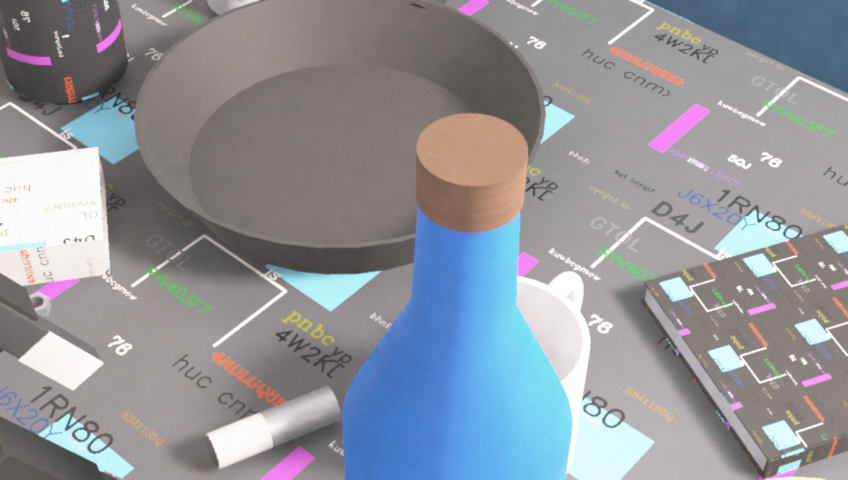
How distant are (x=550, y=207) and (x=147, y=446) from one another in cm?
27.5

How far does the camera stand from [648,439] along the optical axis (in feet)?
2.166

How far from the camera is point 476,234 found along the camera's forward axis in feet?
1.172

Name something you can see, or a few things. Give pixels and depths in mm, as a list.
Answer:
- pan [322, 122]: 827 mm

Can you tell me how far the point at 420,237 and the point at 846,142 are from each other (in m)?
0.532

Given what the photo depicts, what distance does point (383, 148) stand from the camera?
2.657 ft

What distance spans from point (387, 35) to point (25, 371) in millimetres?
325

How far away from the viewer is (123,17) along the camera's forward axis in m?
0.910

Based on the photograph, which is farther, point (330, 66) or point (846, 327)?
point (330, 66)

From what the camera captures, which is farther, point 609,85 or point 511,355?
point 609,85

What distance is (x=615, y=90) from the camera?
861mm

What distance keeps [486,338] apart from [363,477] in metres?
0.069

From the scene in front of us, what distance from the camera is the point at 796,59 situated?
979 millimetres

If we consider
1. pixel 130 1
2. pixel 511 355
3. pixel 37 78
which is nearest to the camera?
pixel 511 355

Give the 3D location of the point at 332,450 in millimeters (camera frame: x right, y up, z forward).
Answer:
(-45, -104, 652)

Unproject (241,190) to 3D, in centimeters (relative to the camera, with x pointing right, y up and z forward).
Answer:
(-10.8, 2.9, 78.0)

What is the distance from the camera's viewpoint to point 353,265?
72.2 cm

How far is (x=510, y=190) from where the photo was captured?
1.148 feet
